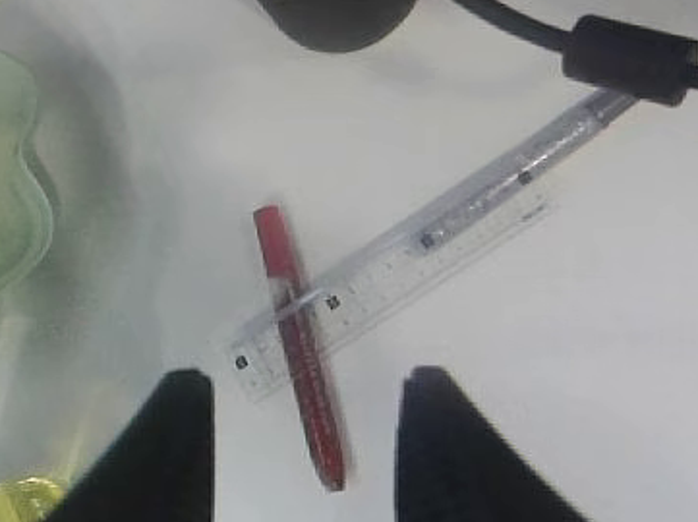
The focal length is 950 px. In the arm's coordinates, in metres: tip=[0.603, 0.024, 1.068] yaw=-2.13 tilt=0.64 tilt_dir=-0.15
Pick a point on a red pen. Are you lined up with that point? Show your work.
Red pen: pixel (302, 343)
Where the gripper would land, going straight down: (496, 408)
Offset right in the picture ≈ -0.084 m
Offset up in the picture ≈ 0.028 m
Picture right, in the arm's axes = (cos(yaw), sin(yaw)) = (cos(-2.13), sin(-2.13)) = (-0.531, -0.848)
Picture up, in the arm's axes = (-sin(yaw), cos(yaw)) = (0.848, -0.531)
Move = offset right × picture right + offset up × picture up = -0.084 × (-0.531, -0.848) + 0.028 × (0.848, -0.531) = (0.068, 0.056) m
Target = tip + move = (0.603, 0.024) + (0.068, 0.056) = (0.671, 0.080) m
Distance to move = √(0.068² + 0.056²) = 0.088 m
Lined up (within 0.02 m)? 0.088 ≥ 0.02, so no
